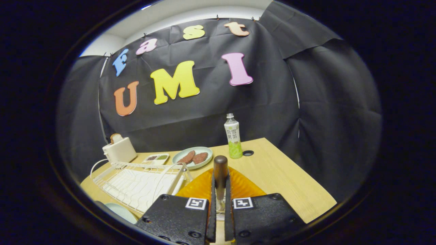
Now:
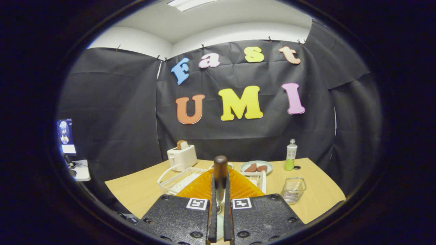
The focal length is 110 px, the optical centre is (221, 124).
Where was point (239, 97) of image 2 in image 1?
[172, 75]
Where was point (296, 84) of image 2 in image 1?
[240, 53]
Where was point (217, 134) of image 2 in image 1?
[153, 122]
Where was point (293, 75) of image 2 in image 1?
[238, 45]
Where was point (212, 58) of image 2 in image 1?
[149, 43]
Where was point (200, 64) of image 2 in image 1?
[137, 52]
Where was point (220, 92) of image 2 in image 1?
[152, 74]
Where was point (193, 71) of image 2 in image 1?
[130, 60]
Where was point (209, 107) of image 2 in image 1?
[144, 93]
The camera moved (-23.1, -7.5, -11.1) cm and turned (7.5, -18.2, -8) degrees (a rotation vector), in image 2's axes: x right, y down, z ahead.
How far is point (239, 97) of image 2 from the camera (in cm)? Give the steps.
In image 1: (172, 75)
Lens distortion: too large to triangulate
Estimated depth ≈ 89.1 cm
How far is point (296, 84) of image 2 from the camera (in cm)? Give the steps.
In image 1: (240, 53)
Lens distortion: too large to triangulate
Estimated depth ≈ 72.5 cm
